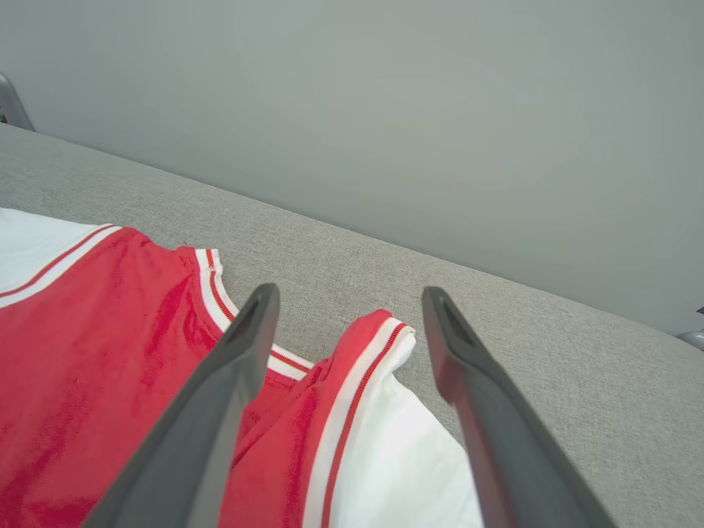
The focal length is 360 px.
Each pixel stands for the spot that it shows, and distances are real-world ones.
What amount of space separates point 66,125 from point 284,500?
0.685 meters

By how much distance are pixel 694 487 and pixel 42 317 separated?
0.410 metres

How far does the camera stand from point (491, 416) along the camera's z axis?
0.070 meters

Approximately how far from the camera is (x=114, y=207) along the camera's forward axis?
260mm

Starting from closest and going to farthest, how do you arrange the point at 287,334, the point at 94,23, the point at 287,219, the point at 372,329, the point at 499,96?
the point at 372,329
the point at 287,334
the point at 287,219
the point at 499,96
the point at 94,23

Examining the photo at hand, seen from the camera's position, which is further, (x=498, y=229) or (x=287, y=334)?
(x=498, y=229)

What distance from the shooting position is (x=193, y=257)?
0.765ft

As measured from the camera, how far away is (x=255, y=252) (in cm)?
26.0

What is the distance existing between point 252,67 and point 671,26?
372 mm

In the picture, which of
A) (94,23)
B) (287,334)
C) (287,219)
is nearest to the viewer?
(287,334)

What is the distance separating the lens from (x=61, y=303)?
198mm

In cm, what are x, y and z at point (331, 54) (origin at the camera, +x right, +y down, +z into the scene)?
(-2.0, -20.9, 35.6)

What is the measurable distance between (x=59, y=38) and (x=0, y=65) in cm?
17.9

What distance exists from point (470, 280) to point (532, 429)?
0.799ft

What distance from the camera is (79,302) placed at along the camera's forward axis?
20.0cm

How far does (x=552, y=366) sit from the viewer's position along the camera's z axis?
0.854 ft

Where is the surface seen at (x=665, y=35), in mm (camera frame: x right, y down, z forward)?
(235, -172, 267)

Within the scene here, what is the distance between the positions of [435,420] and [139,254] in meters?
0.209

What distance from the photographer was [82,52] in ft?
1.463

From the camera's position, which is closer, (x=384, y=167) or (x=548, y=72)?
(x=548, y=72)

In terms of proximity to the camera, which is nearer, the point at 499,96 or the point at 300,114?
the point at 499,96

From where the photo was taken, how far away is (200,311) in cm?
20.8

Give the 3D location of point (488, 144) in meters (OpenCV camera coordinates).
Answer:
(0.138, -0.122, 0.372)
